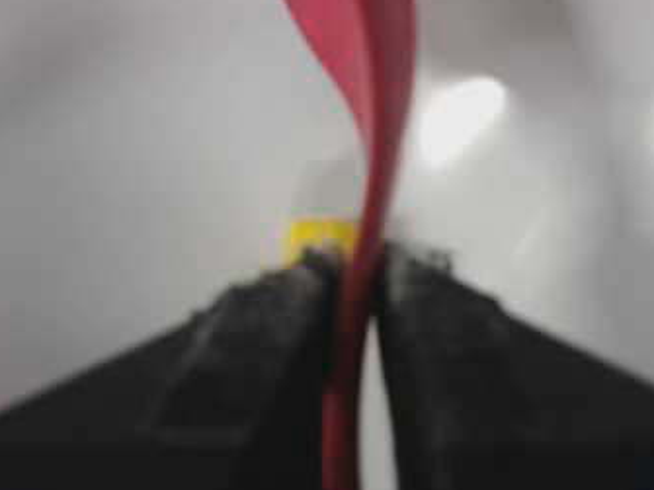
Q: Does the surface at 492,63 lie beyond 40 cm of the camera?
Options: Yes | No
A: No
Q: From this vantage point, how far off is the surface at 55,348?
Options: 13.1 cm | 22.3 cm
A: 22.3 cm
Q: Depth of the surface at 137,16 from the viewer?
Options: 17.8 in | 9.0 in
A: 9.0 in
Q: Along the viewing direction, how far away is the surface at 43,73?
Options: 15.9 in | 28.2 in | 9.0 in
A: 9.0 in
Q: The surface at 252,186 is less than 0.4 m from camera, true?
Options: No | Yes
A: Yes
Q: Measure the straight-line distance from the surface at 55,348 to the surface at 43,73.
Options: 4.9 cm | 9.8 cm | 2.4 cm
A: 4.9 cm
